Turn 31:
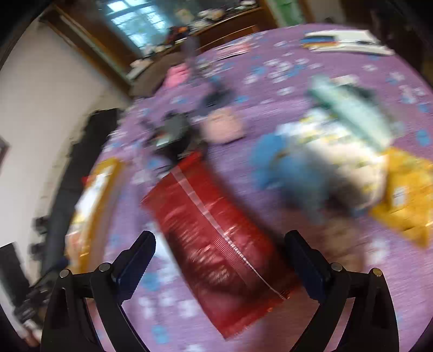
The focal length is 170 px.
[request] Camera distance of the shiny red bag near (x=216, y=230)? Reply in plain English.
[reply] Around 10.9 centimeters.
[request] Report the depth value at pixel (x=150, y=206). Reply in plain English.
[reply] Roughly 14.8 centimeters from the viewpoint.
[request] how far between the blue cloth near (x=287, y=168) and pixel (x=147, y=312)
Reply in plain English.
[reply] I get 19.2 centimeters.
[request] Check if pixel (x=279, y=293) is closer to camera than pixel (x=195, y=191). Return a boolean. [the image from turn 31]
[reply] true
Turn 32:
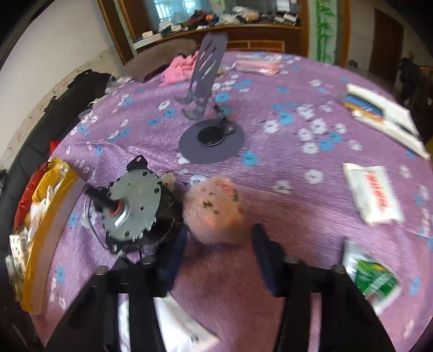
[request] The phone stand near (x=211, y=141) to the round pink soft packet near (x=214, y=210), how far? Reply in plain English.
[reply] Around 10.0 centimeters.
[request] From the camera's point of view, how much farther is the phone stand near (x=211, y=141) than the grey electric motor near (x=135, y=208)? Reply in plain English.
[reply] 8.2 centimeters.
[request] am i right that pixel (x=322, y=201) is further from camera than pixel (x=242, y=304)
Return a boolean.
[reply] true
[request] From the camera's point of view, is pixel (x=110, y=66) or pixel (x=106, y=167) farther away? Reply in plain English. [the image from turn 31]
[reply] Pixel (x=110, y=66) lies farther out.
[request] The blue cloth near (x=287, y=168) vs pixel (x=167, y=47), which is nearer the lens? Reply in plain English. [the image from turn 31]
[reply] Looks like the blue cloth near (x=287, y=168).
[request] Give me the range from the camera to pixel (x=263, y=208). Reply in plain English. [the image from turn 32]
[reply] It's 13.5 centimeters away.
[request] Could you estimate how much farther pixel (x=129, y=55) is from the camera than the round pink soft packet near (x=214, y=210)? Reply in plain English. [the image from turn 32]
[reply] Something like 92.2 centimeters.
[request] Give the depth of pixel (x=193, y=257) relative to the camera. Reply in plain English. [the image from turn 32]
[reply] Estimated at 12.3 centimeters.
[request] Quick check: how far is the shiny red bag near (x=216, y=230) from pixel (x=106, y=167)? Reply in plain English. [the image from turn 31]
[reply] Roughly 27.5 centimeters.
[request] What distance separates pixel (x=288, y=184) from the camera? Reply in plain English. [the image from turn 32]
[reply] Maybe 14.3 centimeters.
